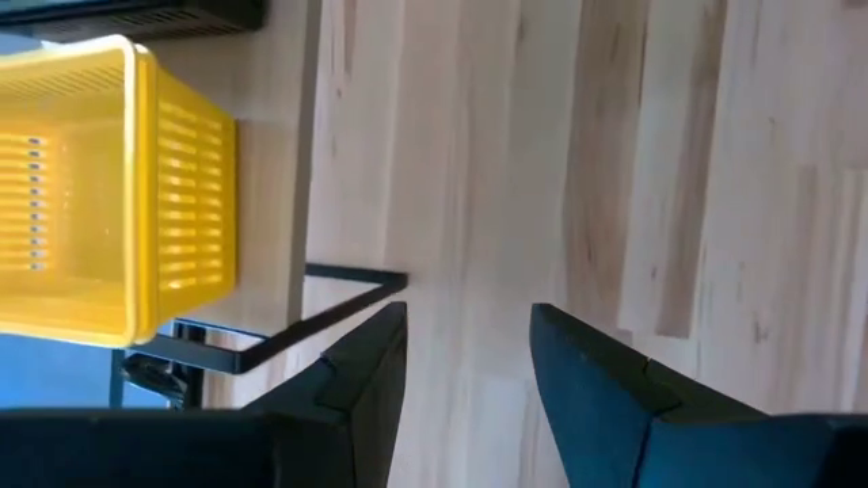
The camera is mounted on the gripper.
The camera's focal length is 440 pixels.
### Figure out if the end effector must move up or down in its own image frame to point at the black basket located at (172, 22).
Up.

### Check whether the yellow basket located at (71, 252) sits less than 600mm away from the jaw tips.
Yep.

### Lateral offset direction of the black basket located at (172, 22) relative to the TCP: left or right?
Left.

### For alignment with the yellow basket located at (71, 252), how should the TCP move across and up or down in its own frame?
226mm left, 35mm down.

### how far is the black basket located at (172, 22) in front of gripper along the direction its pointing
133mm.

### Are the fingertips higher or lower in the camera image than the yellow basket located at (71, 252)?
Lower.

